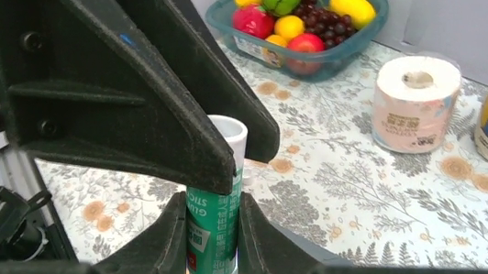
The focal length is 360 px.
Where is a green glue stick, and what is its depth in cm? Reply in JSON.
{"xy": [213, 223], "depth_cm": 12.2}
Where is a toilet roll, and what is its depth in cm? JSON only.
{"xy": [416, 86], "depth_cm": 49.7}
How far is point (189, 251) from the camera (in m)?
0.13
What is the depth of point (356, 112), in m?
0.63
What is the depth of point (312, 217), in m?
0.52
